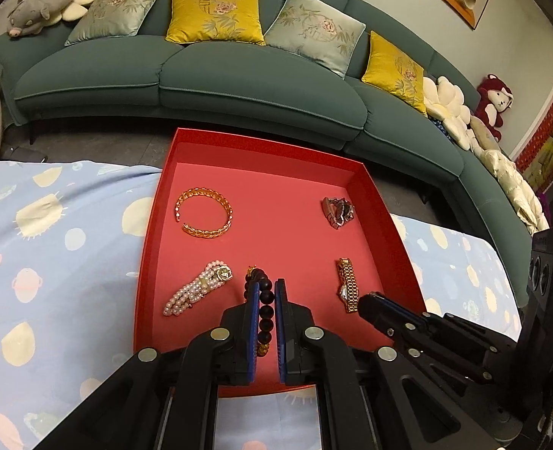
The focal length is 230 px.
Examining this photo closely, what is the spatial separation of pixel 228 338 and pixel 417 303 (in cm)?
20.0

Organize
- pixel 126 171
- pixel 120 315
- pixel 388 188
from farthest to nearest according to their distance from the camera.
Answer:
pixel 388 188 > pixel 126 171 > pixel 120 315

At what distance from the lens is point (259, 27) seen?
2.503 feet

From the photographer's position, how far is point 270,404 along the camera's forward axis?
0.141 m

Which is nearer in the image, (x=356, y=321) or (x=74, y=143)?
(x=356, y=321)

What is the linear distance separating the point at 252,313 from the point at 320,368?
0.037m

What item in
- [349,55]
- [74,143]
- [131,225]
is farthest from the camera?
[349,55]

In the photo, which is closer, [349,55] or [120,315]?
[120,315]

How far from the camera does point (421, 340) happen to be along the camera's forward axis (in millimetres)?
101

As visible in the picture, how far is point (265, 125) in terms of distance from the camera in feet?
2.410

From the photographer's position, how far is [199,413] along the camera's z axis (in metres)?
0.041

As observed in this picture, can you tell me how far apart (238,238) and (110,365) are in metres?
0.163

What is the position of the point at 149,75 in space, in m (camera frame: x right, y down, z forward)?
(-0.375, -0.450, 0.522)

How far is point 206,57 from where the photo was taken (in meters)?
0.590

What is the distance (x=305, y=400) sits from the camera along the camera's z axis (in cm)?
15.0

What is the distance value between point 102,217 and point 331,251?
243 mm

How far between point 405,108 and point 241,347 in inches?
46.02

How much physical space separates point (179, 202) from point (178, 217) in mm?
19

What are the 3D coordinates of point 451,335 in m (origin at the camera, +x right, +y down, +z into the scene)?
(0.118, 0.073, 0.112)

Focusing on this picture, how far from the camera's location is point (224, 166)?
27.0 centimetres

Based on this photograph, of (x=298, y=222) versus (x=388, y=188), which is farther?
(x=388, y=188)

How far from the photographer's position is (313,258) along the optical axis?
237 millimetres

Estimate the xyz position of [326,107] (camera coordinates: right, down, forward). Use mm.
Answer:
(164, -381, 683)
